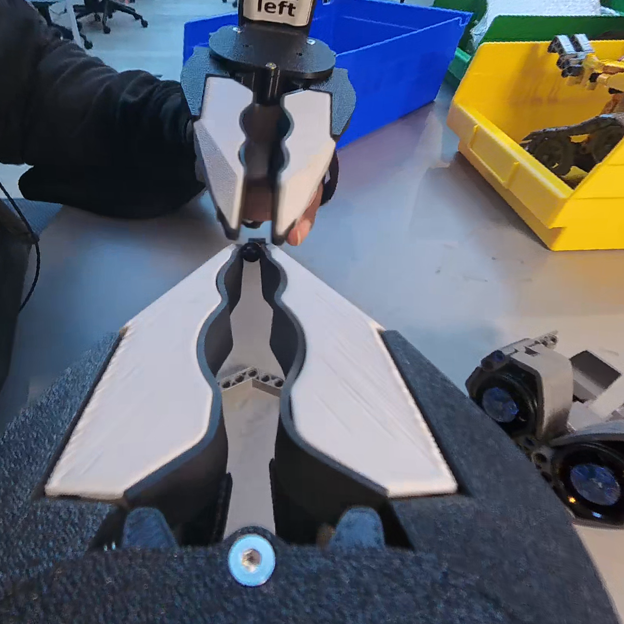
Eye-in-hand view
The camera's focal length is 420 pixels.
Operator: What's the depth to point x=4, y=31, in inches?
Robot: Somewhere near 11.0 in.
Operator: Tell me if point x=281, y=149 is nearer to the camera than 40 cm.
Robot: Yep.
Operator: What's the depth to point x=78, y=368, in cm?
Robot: The camera is 7.9 cm from point x=78, y=368.
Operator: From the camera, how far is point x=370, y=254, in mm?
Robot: Approximately 332 mm.
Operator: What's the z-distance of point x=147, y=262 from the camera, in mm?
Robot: Depth: 302 mm.
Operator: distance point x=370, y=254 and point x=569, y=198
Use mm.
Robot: About 136 mm apart.
